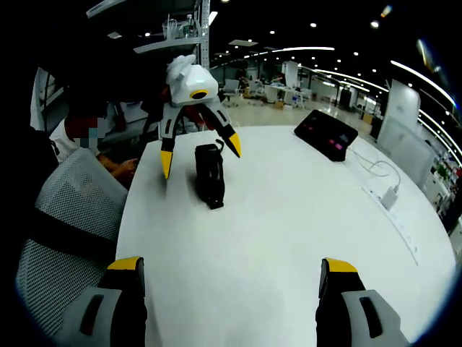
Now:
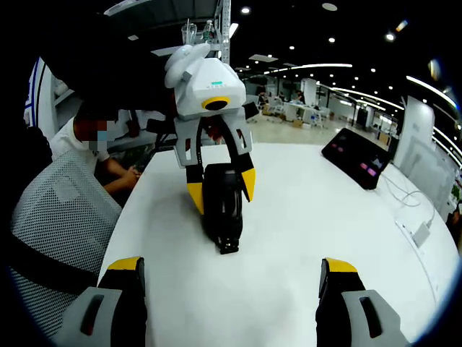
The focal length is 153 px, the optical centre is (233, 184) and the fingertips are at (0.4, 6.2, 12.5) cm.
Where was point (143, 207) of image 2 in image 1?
[144, 194]
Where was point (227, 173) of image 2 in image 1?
[210, 150]
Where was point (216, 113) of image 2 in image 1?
[198, 102]
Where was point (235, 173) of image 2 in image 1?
[217, 150]
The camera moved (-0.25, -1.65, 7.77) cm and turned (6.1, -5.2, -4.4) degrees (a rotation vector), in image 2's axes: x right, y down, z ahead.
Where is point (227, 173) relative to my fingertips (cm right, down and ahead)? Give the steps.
Match in image 1: (210, 150)
Lens distortion: small
Corrected for the turn = (210, 150) rotated by (-6.1, 5.2, 4.4) degrees = (226, 166)
Disparity in y = 166 - 173 = -7 px, too small to triangulate
Depth ~ 17.9 cm
Right of the camera = (x - centre x) * depth / focal length = (227 - 233) * 17.9 / 153 = -0.7 cm
Down from the camera = (y - centre y) * depth / focal length = (173 - 184) * 17.9 / 153 = -1.3 cm
Offset = (right, down, depth) - fingertips = (-0.7, -1.3, 17.9) - (0.4, 6.2, 12.5) = (-1.1, -7.5, 5.4) cm
Between the fingers? no
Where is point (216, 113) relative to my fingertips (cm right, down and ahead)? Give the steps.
Match in image 1: (198, 102)
Lens distortion: too large to triangulate
Depth ~ 17.4 cm
Right of the camera ~ -2.1 cm
Down from the camera ~ -8.7 cm
Offset = (right, down, depth) - fingertips = (-2.1, -8.7, 17.4) - (0.4, 6.2, 12.5) = (-2.5, -14.9, 4.9) cm
Between the fingers? no
